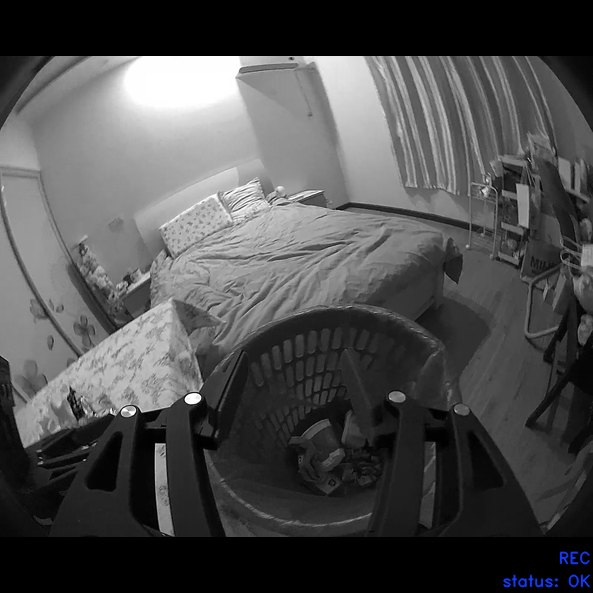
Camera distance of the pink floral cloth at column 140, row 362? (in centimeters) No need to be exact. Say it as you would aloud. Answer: thirty-three centimetres
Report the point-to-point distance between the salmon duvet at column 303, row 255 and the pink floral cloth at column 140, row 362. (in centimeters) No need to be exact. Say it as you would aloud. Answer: ninety centimetres
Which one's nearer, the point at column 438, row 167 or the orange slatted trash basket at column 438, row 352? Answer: the orange slatted trash basket at column 438, row 352
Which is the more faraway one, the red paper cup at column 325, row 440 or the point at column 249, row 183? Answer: the point at column 249, row 183
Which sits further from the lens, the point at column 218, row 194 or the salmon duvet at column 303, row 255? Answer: the point at column 218, row 194
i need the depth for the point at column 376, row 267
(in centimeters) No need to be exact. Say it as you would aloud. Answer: eighty-one centimetres
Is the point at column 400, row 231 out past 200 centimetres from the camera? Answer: no
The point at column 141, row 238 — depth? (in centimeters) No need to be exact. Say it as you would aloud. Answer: one hundred ninety-one centimetres
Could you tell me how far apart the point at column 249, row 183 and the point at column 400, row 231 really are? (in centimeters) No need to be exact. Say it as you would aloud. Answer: one hundred eighty centimetres
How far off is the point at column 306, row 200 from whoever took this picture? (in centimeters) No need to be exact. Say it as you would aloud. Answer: two hundred thirty-four centimetres
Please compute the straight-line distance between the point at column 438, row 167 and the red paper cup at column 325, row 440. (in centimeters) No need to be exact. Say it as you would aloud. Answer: two hundred thirty-four centimetres
